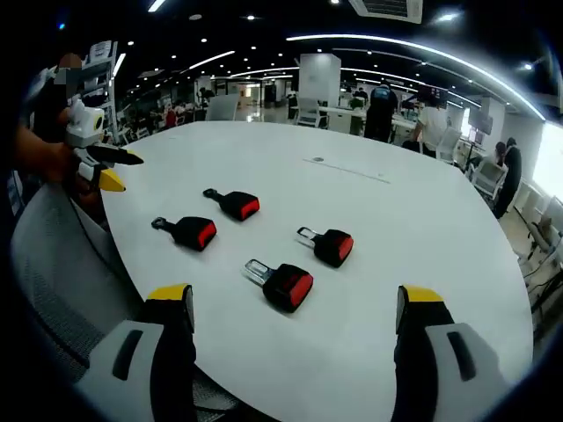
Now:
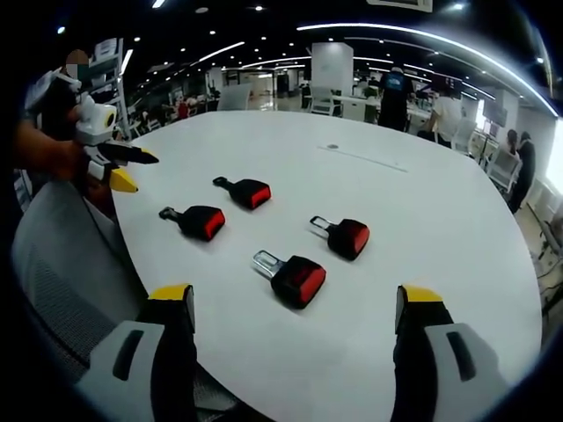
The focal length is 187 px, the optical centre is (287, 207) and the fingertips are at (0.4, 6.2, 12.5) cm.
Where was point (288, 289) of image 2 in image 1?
[279, 295]
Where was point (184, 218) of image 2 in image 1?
[176, 228]
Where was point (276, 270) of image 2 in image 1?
[267, 277]
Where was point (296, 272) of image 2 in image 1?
[285, 279]
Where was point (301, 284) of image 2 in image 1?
[290, 289]
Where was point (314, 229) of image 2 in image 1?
[301, 239]
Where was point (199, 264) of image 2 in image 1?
[192, 272]
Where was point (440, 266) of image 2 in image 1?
[424, 271]
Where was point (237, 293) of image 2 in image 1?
[231, 299]
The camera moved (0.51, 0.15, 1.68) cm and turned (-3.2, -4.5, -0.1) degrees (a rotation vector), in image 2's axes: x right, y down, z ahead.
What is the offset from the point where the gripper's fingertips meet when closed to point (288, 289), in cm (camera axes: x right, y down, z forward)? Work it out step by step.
In image 1: (279, 295)
Lens distortion: small
With the camera's turn undone = (279, 295) rotated by (3.2, 4.5, 0.1) degrees = (294, 283)
Parallax in x = 294 - 288 = 6 px, too small to triangulate
Depth ≈ 18.3 cm
Right of the camera ≈ 0.1 cm
Down from the camera ≈ 8.6 cm
Offset = (right, down, depth) - fingertips = (0.1, 8.6, 18.3) - (0.4, 6.2, 12.5) = (-0.3, 2.4, 5.8) cm
Between the fingers? no
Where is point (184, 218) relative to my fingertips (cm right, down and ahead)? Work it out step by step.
In image 1: (176, 228)
Lens distortion: too large to triangulate
Depth ≈ 27.8 cm
Right of the camera ≈ -17.3 cm
Down from the camera ≈ 1.8 cm
Offset = (right, down, depth) - fingertips = (-17.3, 1.8, 27.8) - (0.4, 6.2, 12.5) = (-17.7, -4.4, 15.3) cm
Between the fingers? no
